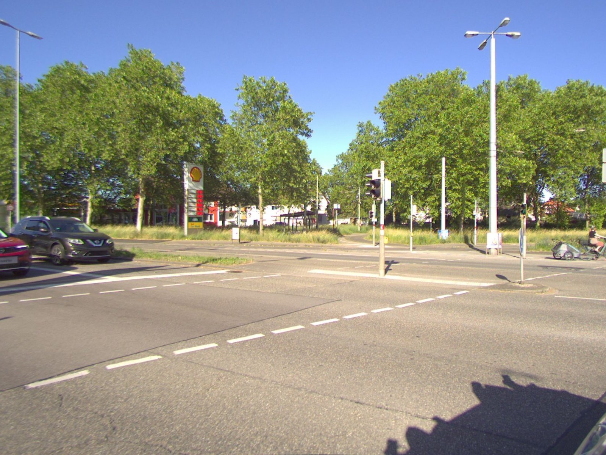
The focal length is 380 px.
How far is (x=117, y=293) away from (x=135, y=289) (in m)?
0.53

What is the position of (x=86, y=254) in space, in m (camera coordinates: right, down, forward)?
(-7.61, 0.90, 13.63)

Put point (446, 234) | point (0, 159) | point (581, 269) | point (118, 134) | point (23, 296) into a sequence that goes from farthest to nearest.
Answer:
1. point (0, 159)
2. point (446, 234)
3. point (118, 134)
4. point (581, 269)
5. point (23, 296)

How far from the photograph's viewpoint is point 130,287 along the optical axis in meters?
9.19

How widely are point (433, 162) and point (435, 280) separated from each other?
31965 millimetres

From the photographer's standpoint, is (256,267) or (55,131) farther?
(55,131)

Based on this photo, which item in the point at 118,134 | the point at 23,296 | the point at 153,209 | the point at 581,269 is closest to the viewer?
the point at 23,296

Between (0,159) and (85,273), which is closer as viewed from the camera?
(85,273)

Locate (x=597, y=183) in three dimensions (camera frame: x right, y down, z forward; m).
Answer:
(46.03, -6.57, 56.62)

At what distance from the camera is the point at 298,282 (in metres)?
9.76

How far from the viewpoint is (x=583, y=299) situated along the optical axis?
751cm

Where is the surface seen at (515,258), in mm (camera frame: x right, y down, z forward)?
(10573, 1458, 18270)

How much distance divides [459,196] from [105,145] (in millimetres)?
31599

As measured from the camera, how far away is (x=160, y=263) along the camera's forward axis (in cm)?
1426

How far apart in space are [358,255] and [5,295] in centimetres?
1453

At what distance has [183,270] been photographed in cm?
1238

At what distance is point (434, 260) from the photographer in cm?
1669

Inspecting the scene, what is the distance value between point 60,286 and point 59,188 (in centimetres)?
4916

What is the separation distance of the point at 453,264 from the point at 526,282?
17.7ft

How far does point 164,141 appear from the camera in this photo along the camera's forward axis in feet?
95.1

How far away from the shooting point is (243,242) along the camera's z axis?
3059 cm

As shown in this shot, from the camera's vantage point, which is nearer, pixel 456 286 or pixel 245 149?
pixel 456 286

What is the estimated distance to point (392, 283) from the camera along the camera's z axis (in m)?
9.54
